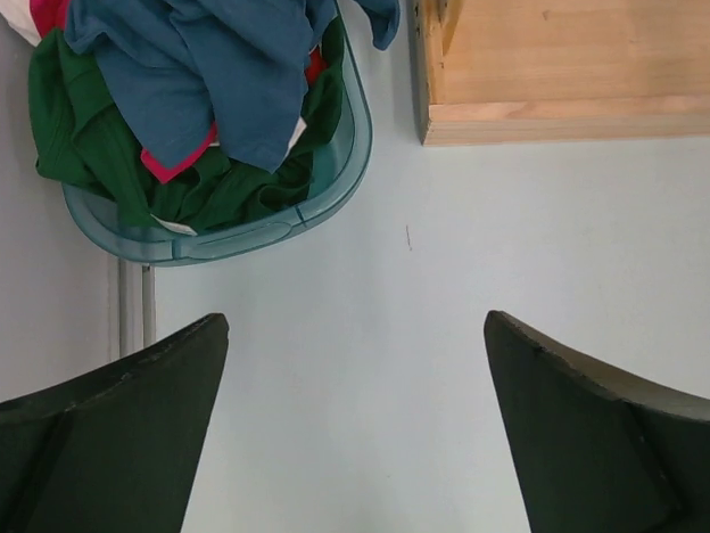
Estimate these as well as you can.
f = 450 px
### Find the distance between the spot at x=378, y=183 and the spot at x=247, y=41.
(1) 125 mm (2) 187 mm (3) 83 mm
(2)

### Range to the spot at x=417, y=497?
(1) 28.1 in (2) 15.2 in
(2)

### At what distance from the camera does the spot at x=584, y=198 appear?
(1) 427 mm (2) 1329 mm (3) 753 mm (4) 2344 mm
(1)

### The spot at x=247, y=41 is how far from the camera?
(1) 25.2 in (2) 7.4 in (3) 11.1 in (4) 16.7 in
(3)

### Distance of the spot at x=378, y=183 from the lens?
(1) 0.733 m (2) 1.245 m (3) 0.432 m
(3)

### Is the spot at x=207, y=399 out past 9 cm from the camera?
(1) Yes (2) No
(1)

